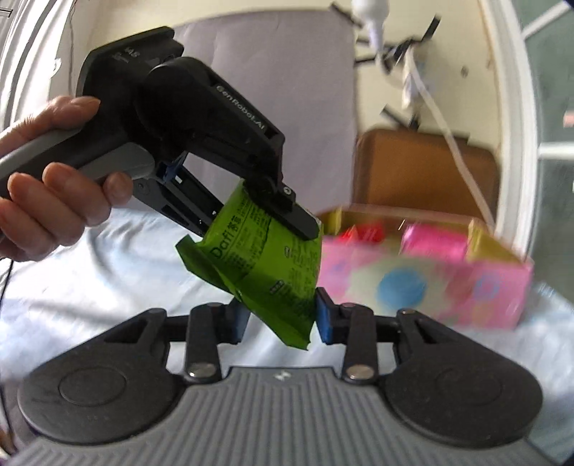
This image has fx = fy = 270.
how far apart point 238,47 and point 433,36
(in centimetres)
47.0 centimetres
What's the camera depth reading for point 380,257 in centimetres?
23.3 centimetres
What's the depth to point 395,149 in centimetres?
48.7 centimetres
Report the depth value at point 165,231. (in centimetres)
49.8 centimetres
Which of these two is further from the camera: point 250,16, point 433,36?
Point 250,16
